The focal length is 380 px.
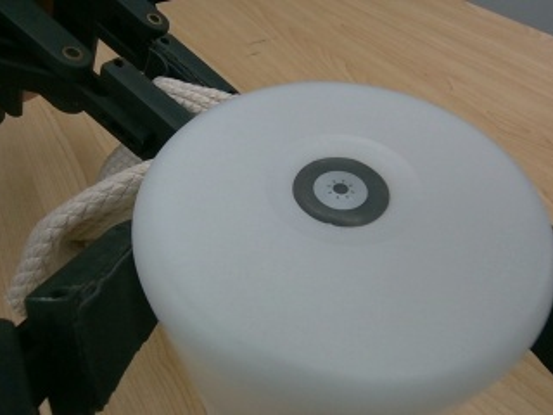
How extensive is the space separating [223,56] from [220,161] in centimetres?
32.1

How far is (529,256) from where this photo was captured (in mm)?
59

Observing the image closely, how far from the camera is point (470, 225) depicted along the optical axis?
0.206 feet

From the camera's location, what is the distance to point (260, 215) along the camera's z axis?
0.213 feet

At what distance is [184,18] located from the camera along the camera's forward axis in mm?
419

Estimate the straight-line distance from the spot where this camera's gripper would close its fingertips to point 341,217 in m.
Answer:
0.048

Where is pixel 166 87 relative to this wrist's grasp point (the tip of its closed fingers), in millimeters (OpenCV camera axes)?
(-48, -44, 6)

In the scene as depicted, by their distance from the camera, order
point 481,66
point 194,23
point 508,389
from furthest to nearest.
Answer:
point 194,23 > point 481,66 > point 508,389

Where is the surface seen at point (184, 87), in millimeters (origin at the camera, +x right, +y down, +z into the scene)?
(-29, -37, 118)

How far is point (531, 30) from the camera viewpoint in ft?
1.321

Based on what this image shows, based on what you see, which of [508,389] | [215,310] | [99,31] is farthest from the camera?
[508,389]

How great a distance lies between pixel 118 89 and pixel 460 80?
1.047 ft

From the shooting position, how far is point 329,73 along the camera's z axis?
340 millimetres

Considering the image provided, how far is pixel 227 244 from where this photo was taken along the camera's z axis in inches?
2.41

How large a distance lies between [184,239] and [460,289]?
4.4 cm

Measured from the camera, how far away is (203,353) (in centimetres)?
5.4

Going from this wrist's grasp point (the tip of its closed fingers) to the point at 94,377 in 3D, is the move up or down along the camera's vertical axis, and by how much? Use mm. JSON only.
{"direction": "down", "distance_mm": 21}

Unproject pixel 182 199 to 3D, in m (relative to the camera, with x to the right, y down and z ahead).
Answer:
(-0.017, -0.001, 0.068)

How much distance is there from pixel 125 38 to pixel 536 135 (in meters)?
0.292

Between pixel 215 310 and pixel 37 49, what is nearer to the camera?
pixel 215 310

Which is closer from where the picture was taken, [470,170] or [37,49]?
[470,170]

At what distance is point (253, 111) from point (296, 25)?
1.216 feet

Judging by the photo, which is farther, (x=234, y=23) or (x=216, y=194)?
(x=234, y=23)

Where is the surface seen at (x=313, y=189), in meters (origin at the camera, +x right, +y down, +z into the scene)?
(0.007, -0.003, 0.069)

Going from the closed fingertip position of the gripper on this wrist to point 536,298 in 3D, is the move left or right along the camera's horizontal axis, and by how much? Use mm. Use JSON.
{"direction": "right", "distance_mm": 25}

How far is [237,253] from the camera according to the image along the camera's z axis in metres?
0.060
